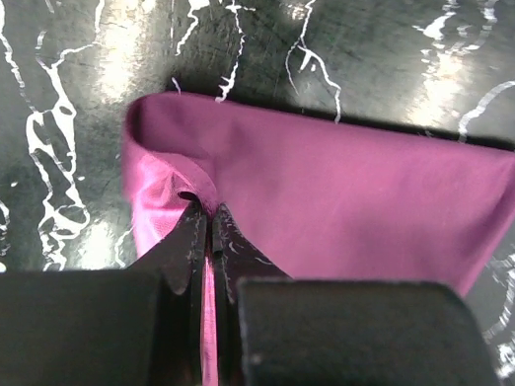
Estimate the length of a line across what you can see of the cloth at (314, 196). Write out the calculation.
Real size ≈ 19.7 cm
Endpoints: (122, 167), (507, 226)
Apparent size = √((507 - 122)² + (226 - 167)²) = 389 px
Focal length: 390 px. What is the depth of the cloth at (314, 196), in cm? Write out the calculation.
Distance = focal length × real size / apparent size = 390 × 19.7 / 389 = 19.8 cm
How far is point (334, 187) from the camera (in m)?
0.19
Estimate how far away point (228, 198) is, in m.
0.20
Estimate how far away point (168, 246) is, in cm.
9.8
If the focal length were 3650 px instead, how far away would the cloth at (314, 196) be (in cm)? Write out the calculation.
Distance = focal length × real size / apparent size = 3650 × 19.7 / 389 = 184.8 cm
